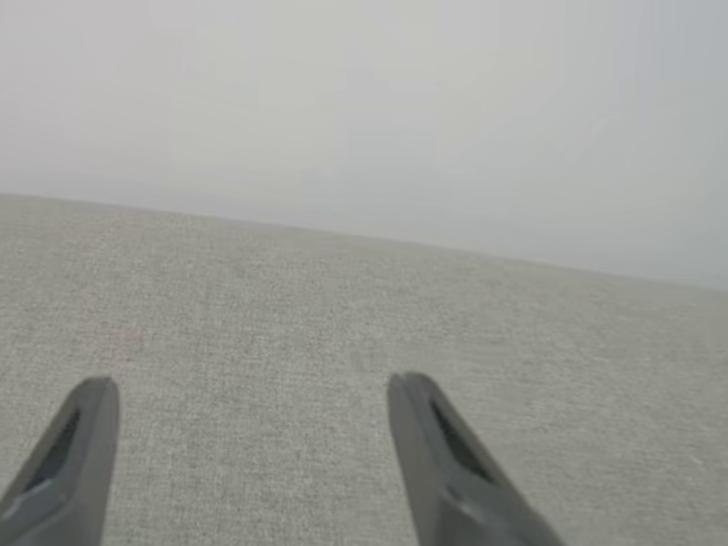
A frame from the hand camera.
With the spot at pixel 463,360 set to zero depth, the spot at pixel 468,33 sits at 8.3 in.
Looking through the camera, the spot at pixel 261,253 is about 15.2 in away.
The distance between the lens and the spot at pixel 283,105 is 21.5 in.
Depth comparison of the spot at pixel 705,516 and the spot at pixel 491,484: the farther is the spot at pixel 705,516.
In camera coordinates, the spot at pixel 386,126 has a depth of 22.4 in.
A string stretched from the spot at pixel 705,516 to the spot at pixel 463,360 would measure 4.4 in.
